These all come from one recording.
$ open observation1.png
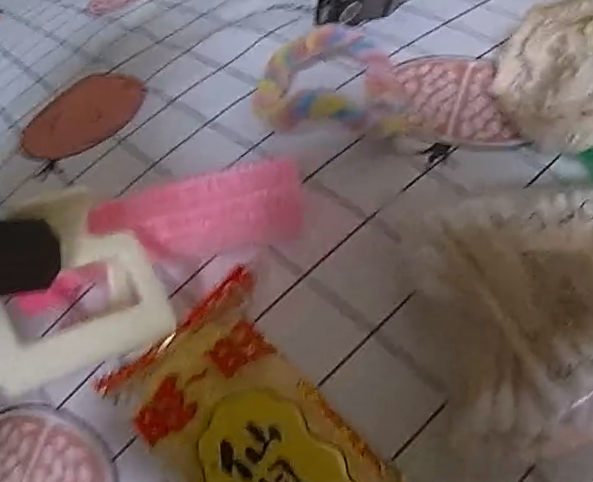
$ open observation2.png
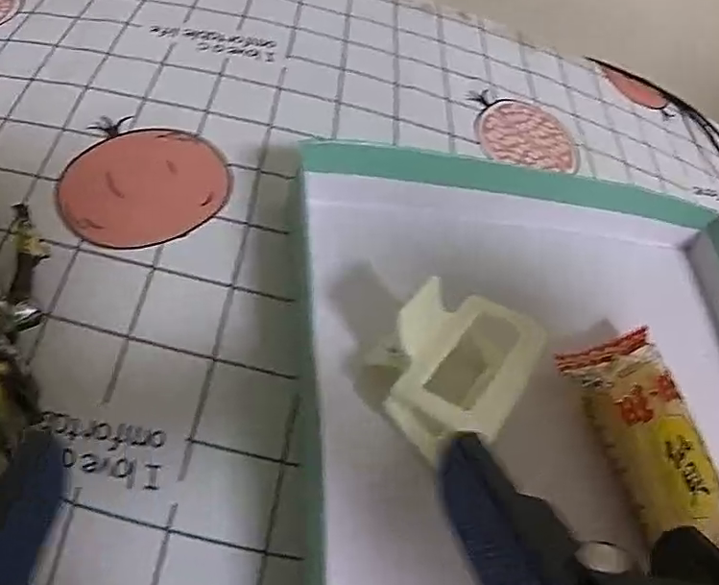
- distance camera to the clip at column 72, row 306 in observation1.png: 17.8 cm
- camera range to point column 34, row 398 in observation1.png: 16.0 cm
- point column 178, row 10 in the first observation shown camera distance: 29.6 cm
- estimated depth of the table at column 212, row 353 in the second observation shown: 18.9 cm
